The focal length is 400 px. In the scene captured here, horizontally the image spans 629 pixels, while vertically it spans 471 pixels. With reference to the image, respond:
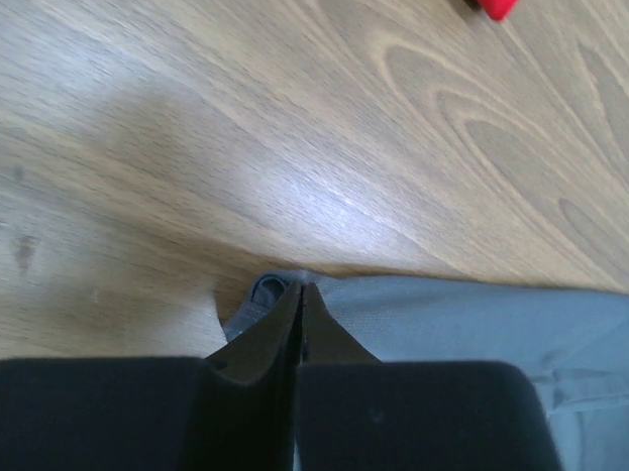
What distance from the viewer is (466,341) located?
8.94 inches

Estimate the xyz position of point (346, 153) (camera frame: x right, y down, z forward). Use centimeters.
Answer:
(1.4, -3.5, 17.2)

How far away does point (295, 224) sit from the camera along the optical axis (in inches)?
6.66

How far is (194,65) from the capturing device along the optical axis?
139 millimetres

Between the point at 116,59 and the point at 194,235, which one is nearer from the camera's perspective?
the point at 116,59

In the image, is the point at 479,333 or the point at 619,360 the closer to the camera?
the point at 479,333

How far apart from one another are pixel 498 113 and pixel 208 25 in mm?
147

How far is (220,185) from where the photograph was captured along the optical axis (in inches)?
5.99

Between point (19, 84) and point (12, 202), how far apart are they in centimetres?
3.6

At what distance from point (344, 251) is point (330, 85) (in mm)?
72

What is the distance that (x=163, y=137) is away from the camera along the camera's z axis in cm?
14.0

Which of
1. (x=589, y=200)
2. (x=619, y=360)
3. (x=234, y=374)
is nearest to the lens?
(x=234, y=374)

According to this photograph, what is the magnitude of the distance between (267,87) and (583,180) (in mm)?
211

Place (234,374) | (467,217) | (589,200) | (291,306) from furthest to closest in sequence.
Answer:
(589,200) > (467,217) > (291,306) > (234,374)

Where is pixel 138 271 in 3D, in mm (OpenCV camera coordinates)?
(-65, 14, 147)

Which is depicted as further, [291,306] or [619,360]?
[619,360]

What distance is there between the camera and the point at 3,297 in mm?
131

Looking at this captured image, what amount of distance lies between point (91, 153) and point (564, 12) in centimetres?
23.7

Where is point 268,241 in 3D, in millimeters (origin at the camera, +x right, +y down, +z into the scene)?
(-19, 3, 166)

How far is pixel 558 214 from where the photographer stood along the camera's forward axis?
24.3 cm

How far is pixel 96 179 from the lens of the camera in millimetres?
134

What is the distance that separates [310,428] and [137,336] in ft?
0.465

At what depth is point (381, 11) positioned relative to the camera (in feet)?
0.536
